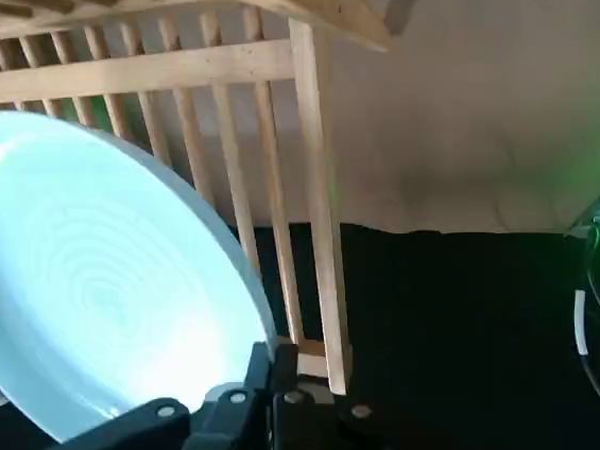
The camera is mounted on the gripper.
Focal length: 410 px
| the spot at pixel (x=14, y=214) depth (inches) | 6.7 |
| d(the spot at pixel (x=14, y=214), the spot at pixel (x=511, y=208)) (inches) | 23.6 |
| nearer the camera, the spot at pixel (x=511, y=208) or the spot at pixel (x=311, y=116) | spot at pixel (x=311, y=116) |
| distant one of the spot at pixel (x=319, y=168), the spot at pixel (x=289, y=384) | spot at pixel (x=319, y=168) |
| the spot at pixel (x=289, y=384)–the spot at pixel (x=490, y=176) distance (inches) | 19.0 |
